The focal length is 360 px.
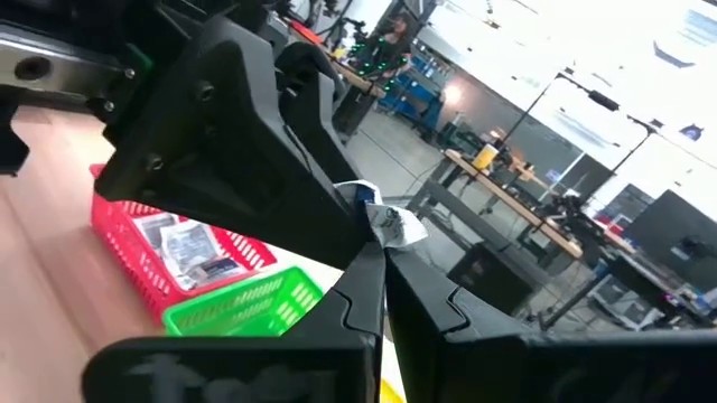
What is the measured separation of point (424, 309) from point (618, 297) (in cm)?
400.3

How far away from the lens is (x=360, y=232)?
4.53 inches

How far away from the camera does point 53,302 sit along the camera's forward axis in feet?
0.838

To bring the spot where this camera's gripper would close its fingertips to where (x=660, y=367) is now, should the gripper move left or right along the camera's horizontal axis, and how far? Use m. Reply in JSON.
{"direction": "right", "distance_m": 0.020}

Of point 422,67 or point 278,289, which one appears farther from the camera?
point 422,67

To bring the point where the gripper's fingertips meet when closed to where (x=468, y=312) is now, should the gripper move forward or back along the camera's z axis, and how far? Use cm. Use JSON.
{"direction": "back", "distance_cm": 4.5}

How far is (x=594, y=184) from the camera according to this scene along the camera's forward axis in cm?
382.0

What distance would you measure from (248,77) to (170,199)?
0.045 metres

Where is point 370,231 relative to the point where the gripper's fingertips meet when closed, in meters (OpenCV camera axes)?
(-0.006, -0.008, 0.003)

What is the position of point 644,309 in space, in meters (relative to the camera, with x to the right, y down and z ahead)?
(2.463, 0.961, 3.079)

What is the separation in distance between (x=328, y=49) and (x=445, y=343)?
11.619 ft

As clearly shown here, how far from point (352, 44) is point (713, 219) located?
2.998 meters

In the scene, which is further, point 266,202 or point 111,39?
point 266,202

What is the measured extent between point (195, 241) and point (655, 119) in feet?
15.108

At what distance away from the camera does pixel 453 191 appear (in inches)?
133.72

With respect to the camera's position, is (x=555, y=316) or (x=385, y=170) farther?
(x=385, y=170)

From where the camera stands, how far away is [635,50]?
11.898ft

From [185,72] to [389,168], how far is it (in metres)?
4.217

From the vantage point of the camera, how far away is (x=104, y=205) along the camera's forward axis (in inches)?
12.01

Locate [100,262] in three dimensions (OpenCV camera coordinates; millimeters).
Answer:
(-216, 55, 303)

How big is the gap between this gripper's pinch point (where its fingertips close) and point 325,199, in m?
0.027

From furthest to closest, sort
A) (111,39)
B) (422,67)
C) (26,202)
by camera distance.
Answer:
(422,67), (26,202), (111,39)

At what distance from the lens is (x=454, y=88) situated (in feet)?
15.892

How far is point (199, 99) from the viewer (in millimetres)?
93

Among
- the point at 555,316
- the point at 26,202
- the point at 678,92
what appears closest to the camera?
the point at 26,202

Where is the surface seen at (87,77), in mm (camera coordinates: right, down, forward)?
(-62, -28, 83)

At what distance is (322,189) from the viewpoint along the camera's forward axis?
0.110 m
